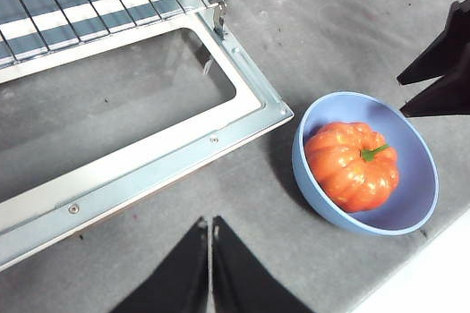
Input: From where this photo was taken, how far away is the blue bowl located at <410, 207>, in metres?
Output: 0.364 metres.
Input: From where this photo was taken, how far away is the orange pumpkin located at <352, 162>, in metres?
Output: 0.344 metres.
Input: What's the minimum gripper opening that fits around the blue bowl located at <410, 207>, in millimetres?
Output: 134 millimetres.
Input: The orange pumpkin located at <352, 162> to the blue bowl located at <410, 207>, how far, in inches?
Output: 2.9 inches.
